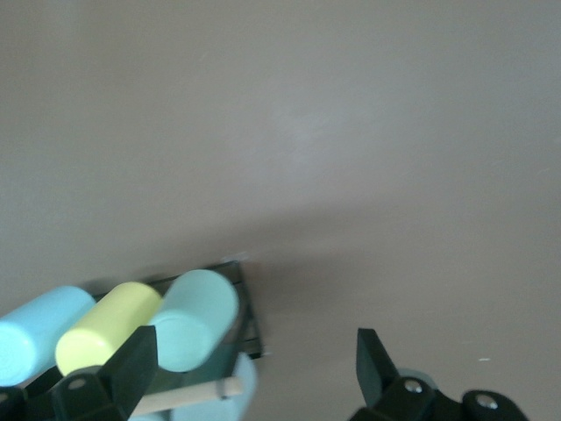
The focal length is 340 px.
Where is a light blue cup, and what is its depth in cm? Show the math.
Location: (197, 311)
Opposite edges: (163, 302), (219, 340)
Apparent size = √((219 - 163)² + (340 - 302)²) = 68 px
True size ≈ 6.1 cm
Distance = focal length · true size / apparent size = 340 · 6.1 / 68 = 30.5 cm
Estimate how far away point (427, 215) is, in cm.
42.7
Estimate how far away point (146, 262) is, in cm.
43.9
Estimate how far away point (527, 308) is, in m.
0.436
